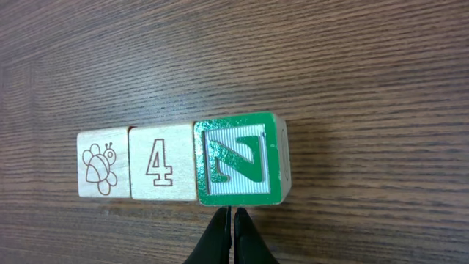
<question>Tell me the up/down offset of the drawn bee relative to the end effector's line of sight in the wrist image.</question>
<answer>Up by 17 mm.</answer>
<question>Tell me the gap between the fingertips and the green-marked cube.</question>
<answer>34 mm.</answer>
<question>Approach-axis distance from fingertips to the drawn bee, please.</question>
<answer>15 mm.</answer>
